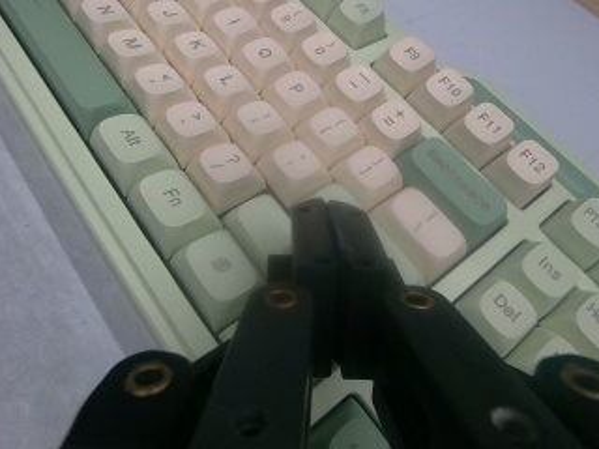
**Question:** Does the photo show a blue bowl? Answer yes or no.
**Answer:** no

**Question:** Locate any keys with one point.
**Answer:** x=270, y=113

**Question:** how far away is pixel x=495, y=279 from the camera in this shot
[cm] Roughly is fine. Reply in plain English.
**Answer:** Maybe 12 cm.

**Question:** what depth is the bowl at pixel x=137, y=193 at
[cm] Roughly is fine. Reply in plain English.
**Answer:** I don't see the bowl anywhere in the frame.

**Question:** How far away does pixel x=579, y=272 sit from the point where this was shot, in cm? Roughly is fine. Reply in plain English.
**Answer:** Depth: 13 cm.

